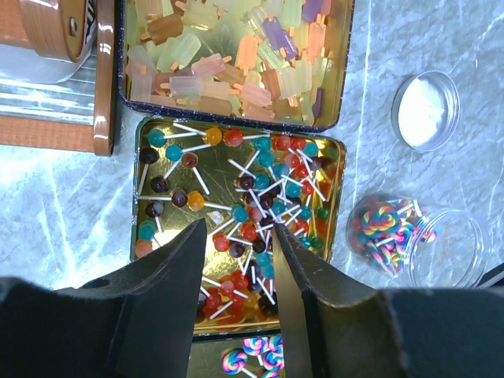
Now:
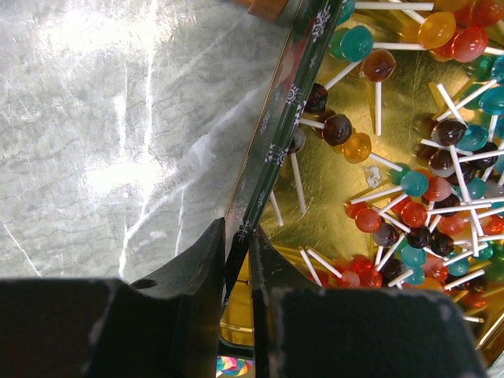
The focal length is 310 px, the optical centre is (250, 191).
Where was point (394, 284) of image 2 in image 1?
[256, 280]
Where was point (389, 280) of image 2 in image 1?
[251, 279]
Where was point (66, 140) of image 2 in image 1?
[12, 247]
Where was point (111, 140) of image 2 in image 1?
[41, 239]
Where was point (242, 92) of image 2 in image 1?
[113, 191]
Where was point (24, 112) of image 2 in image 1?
out of view
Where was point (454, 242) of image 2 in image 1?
hidden
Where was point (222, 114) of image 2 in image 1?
[105, 206]
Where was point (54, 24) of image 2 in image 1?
out of view
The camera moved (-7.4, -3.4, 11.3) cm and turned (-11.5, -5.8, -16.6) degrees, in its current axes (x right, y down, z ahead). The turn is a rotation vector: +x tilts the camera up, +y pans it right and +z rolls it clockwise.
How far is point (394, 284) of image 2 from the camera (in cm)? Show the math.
Match in image 1: (256, 280)
Lens distortion: small
With the camera's turn undone = (256, 280) rotated by (11.5, 5.8, 16.6) degrees = (270, 219)
Shift in x = 270 - 394 = -124 px
Pixels from centre = 270 - 250 = 20 px
Depth = (focal length * move right - pixels from centre * move ahead) / shift = (310 * (-7.4) - 20 * 11.3) / (-124) = (-2294 - 226) / (-124) = -2520 / (-124) = 20.3 cm
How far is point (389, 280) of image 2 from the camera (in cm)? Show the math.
Match in image 1: (251, 279)
Lens distortion: small
With the camera's turn undone = (251, 279) rotated by (11.5, 5.8, 16.6) degrees = (266, 217)
Shift in x = 266 - 389 = -123 px
Pixels from centre = 266 - 250 = 16 px
Depth = (focal length * move right - pixels from centre * move ahead) / shift = (310 * (-7.4) - 16 * 11.3) / (-123) = (-2294 - 180.8) / (-123) = -2474.8 / (-123) = 20.1 cm
